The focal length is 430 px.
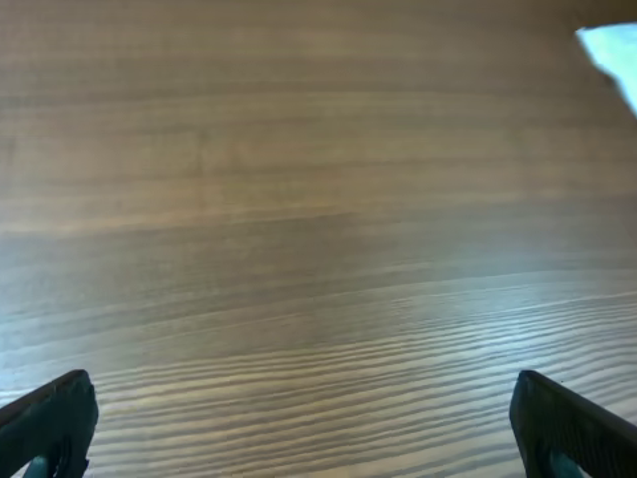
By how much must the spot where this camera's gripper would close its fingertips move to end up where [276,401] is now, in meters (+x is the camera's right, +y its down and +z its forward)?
(-0.031, 0.097, 0.251)

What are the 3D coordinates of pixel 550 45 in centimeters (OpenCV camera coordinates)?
(32.6, -27.2, 61.0)

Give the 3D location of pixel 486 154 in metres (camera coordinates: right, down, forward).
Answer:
(0.194, -0.097, 0.502)

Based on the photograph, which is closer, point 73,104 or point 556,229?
point 73,104

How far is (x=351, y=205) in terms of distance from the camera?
43.4 centimetres

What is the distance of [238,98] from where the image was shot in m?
0.453

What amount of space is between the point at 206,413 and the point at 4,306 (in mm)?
178

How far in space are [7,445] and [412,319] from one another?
1.194ft

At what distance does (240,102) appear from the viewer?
17.78 inches

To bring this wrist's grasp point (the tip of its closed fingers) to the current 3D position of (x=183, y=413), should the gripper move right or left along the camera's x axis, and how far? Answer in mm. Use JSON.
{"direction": "left", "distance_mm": 100}

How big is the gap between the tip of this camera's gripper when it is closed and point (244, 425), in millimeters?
270

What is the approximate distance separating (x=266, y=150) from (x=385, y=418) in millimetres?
274

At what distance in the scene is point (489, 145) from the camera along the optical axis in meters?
0.510

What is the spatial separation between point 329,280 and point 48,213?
0.252 meters

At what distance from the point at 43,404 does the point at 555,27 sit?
75.9cm

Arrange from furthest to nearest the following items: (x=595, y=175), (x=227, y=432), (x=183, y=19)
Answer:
(x=595, y=175), (x=183, y=19), (x=227, y=432)

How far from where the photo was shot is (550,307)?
1.453ft

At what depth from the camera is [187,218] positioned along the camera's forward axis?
38.9 cm

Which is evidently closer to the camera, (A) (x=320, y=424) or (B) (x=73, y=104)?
(A) (x=320, y=424)

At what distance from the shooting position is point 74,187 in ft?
1.231

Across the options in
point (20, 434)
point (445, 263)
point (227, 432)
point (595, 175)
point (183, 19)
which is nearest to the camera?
point (20, 434)

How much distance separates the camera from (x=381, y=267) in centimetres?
41.5

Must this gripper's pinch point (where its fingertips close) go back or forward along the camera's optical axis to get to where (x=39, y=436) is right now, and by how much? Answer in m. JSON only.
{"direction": "back", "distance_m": 0.021}

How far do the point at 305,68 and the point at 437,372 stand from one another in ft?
1.154

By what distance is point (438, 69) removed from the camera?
0.539 metres

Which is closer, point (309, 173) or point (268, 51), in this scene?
point (309, 173)

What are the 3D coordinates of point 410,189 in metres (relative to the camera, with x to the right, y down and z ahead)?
(0.097, -0.053, 0.459)
